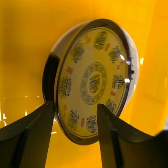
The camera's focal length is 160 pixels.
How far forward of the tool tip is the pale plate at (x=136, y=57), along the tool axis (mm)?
101 mm ahead.
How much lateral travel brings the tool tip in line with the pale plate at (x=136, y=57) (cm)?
Just about 8.4 cm right.
